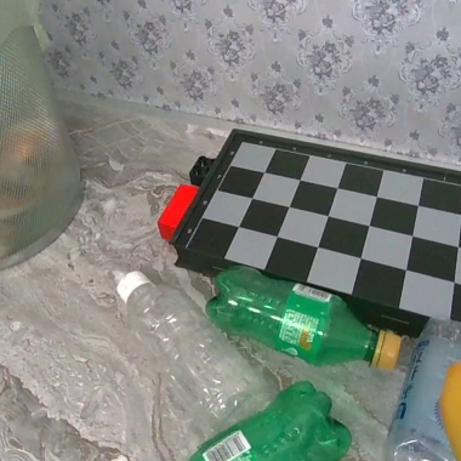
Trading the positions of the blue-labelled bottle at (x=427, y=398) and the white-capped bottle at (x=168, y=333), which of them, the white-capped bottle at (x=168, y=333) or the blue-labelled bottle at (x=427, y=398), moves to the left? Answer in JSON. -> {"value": "the blue-labelled bottle"}
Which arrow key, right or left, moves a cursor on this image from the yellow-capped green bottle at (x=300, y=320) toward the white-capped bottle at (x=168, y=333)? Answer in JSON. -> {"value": "left"}
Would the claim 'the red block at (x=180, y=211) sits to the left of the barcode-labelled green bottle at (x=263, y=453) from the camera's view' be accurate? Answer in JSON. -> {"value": "yes"}
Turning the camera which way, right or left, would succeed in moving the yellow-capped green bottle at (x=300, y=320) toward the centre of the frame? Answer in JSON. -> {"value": "right"}
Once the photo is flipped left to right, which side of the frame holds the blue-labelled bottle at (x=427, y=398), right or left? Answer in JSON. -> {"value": "left"}
